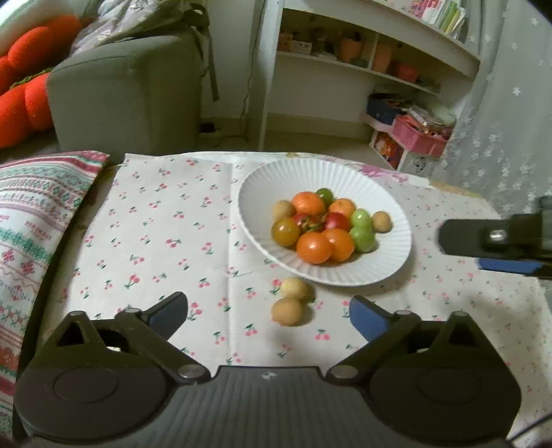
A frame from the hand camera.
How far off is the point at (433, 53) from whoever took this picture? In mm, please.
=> 702 millimeters.
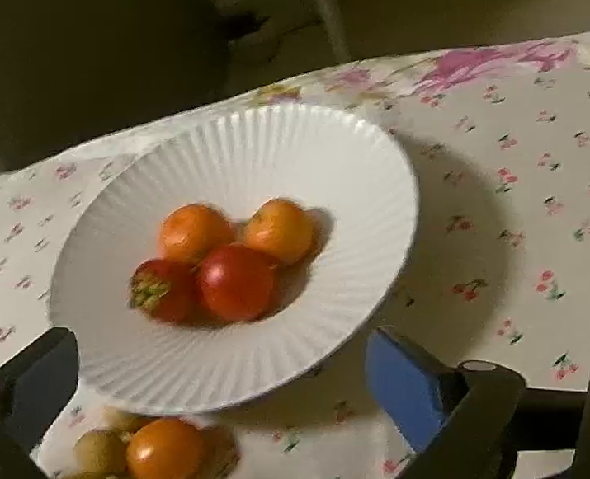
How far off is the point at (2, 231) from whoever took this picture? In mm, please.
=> 460 millimeters.
